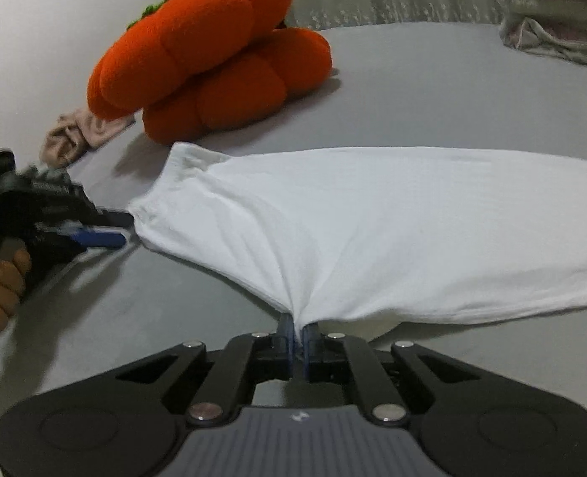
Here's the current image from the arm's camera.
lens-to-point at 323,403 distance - 0.129 m
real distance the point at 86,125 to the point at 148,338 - 0.765 m
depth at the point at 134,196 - 0.362 m
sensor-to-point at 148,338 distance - 0.185 m
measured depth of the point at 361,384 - 0.068 m
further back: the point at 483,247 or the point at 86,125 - the point at 86,125
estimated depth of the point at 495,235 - 0.161 m
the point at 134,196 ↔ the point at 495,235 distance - 0.387 m
